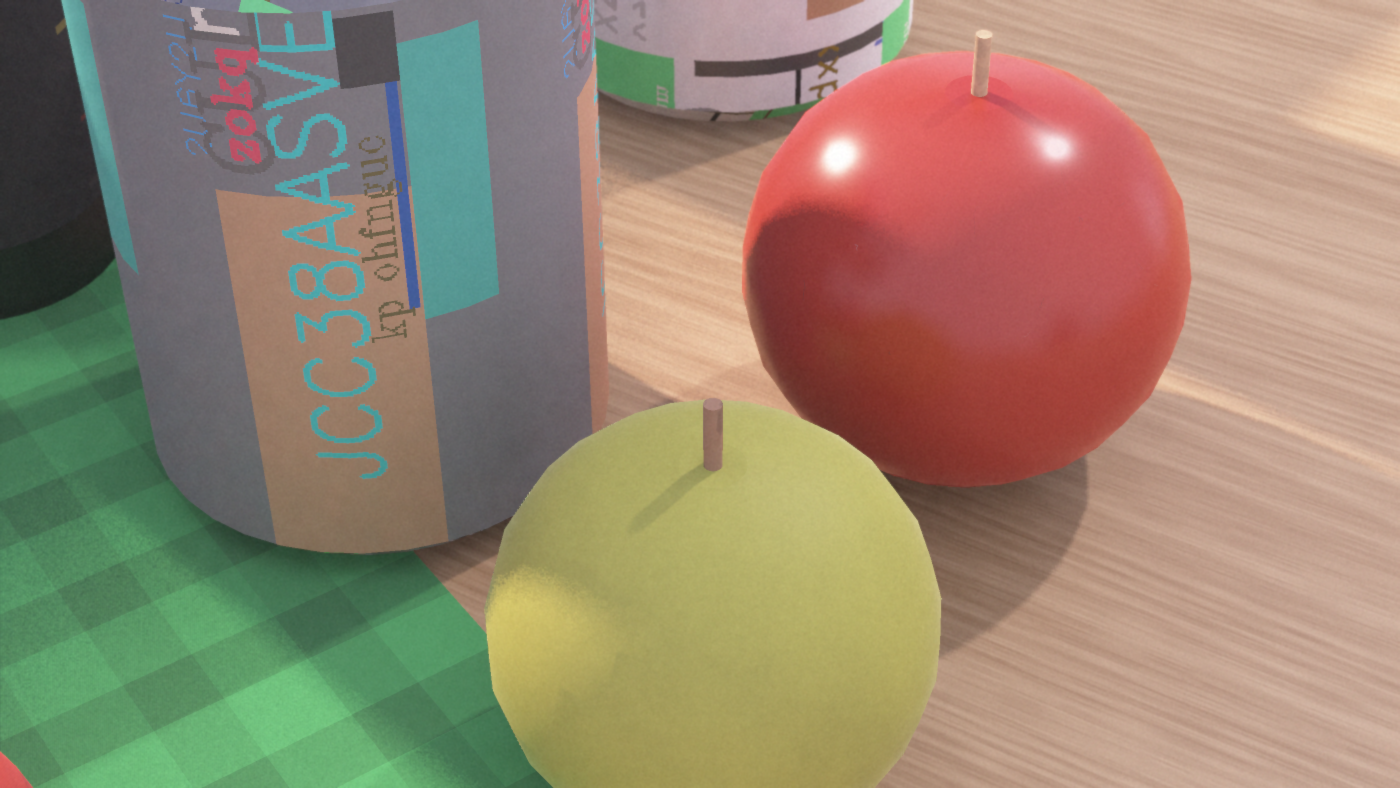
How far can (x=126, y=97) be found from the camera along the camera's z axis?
0.996 ft

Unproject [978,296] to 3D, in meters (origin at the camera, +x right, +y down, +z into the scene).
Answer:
(0.041, -0.014, 0.323)

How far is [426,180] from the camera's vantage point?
0.31 metres

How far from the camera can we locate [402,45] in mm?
292

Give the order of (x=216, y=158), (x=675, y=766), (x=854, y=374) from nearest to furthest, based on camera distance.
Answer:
(x=675, y=766) < (x=216, y=158) < (x=854, y=374)

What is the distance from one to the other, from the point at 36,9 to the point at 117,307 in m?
0.06

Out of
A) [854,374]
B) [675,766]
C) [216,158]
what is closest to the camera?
[675,766]

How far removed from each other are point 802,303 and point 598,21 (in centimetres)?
13.0

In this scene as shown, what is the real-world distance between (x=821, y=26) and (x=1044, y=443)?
13.4cm

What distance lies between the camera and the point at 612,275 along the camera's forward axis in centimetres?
41.4

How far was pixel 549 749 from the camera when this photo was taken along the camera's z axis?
11.19 inches

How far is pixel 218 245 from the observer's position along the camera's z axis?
312mm

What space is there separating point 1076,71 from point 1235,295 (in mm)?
83

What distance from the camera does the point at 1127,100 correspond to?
18.15 inches

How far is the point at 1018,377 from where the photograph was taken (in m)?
0.33

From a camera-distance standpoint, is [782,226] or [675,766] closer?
[675,766]

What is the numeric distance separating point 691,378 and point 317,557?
76 mm

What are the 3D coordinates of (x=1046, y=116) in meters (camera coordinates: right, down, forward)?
(0.053, -0.042, 0.334)

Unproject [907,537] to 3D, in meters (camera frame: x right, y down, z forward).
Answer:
(0.027, 0.019, 0.289)

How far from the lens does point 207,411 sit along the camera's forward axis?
0.34 m

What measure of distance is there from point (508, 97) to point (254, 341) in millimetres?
53

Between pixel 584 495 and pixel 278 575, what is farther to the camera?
pixel 278 575

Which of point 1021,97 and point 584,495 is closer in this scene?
point 584,495
